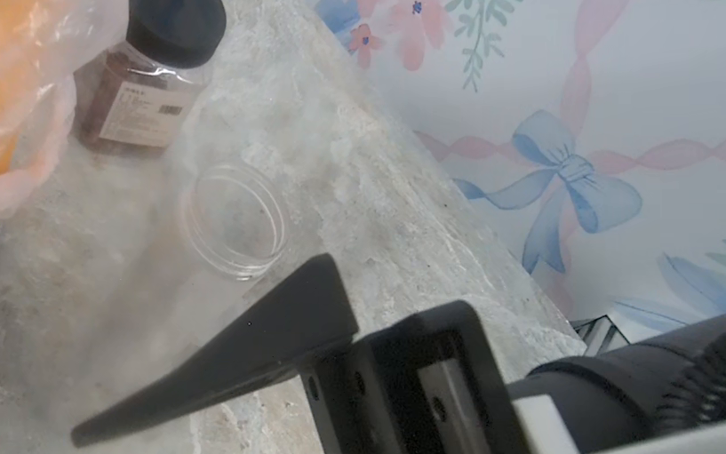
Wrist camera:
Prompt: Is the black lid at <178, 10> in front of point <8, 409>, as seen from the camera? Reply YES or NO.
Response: NO.

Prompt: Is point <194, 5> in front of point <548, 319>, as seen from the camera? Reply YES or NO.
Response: YES.

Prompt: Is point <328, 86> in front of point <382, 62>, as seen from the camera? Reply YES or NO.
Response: YES.

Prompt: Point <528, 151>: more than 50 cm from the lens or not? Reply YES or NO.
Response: YES.

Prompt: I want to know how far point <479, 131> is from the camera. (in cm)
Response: 78.4 cm.

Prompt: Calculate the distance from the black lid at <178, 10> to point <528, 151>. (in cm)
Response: 47.3 cm.

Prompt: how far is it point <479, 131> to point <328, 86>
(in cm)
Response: 19.6 cm.

